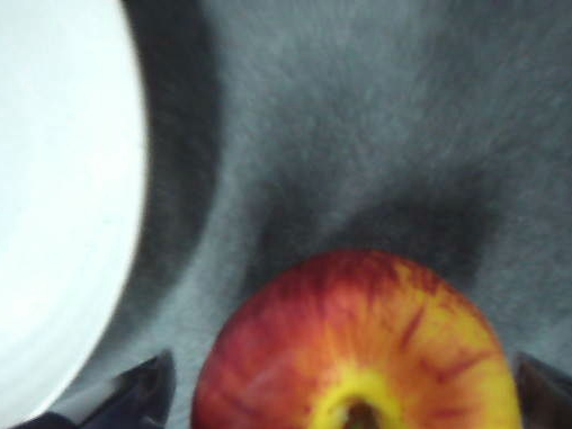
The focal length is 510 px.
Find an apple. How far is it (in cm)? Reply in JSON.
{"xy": [357, 380], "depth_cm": 9.6}
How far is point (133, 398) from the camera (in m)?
0.108
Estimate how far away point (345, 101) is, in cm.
14.7
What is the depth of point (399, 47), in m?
0.144
